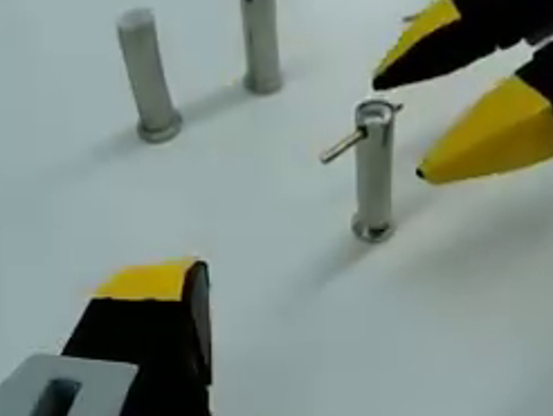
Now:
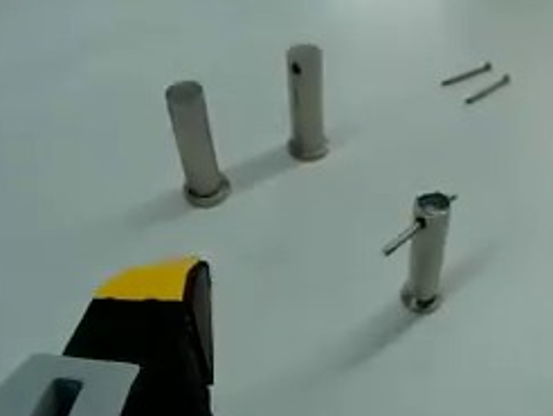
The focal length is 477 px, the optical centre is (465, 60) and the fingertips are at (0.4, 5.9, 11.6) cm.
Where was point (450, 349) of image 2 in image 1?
[408, 280]
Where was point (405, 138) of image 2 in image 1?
[362, 70]
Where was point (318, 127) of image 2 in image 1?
[272, 59]
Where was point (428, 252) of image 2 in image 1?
[377, 180]
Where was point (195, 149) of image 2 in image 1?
[147, 87]
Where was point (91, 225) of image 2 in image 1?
[46, 170]
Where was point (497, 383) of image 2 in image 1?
[457, 316]
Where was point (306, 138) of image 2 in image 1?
[261, 70]
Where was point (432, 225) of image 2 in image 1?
[376, 138]
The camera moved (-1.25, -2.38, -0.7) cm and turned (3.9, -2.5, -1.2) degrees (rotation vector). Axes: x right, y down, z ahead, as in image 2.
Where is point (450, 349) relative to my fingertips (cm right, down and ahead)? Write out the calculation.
Match in image 1: (408, 280)
Lens distortion: too large to triangulate
Depth ~ 17.3 cm
Right of the camera ~ -0.6 cm
Down from the camera ~ 12.1 cm
Offset = (right, down, depth) - fingertips = (-0.6, 12.1, 17.3) - (0.4, 5.9, 11.6) = (-1.0, 6.2, 5.7) cm
Between the fingers? no
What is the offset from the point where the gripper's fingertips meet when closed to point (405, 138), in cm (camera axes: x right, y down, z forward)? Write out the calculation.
Match in image 1: (362, 70)
Lens distortion: small
Without the rotation = (362, 70) rotated by (-3.9, 2.5, 1.2) degrees = (383, 100)
Disparity in y = 100 - 138 = -38 px
Pixels from centre = 100 - 60 = 40 px
Depth = (focal length * move down - pixels from centre * move ahead) / disparity = (477 * (-2.38) - 40 * (-0.7)) / (-38) = (-1135.26 - (-28)) / (-38) = -1107.26 / (-38) = 29.1 cm
Right of the camera = (x - centre x) * depth / focal length = (405 - 465) * 29.1 / 477 = -3.7 cm
Down from the camera = (y - centre y) * depth / focal length = (138 - 60) * 29.1 / 477 = 4.8 cm
Offset = (right, down, depth) - fingertips = (-3.7, 4.8, 29.1) - (0.4, 5.9, 11.6) = (-4.1, -1.1, 17.5) cm
Between the fingers? no
